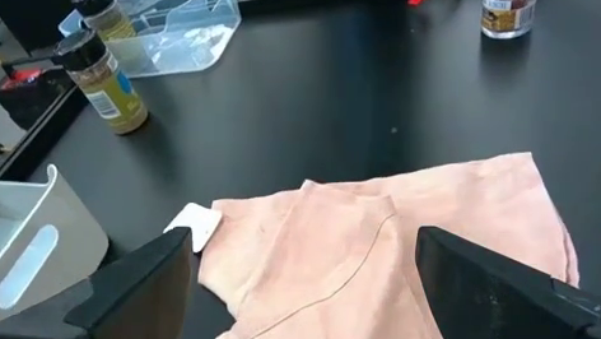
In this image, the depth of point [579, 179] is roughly 11 in.
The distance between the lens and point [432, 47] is 16 in.
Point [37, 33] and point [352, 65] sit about 124 in from each other.
